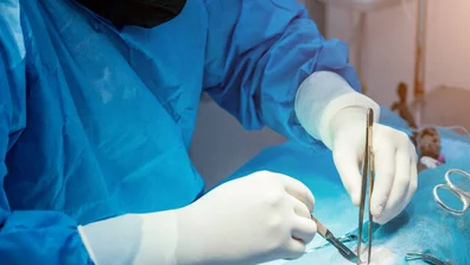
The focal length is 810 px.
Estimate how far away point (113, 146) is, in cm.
82.2
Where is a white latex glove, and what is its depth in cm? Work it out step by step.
Position in the image: (203, 235)
Endpoints: (96, 264), (312, 204)
Size in the image = sqrt((312 - 96)^2 + (264 - 204)^2) = 224 px
True size: about 20.2 cm
Distance from the camera = focal length * true size / size in the image = 810 * 20.2 / 224 = 73.0 cm
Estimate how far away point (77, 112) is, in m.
0.79
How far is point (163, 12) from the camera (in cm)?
77.9
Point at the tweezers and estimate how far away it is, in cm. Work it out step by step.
Position in the image: (367, 189)
Endpoints: (367, 263), (370, 109)
Size in the image = sqrt((370 - 367)^2 + (263 - 109)^2) = 154 px
True size: about 15.5 cm
Distance from the camera = focal length * true size / size in the image = 810 * 15.5 / 154 = 81.5 cm
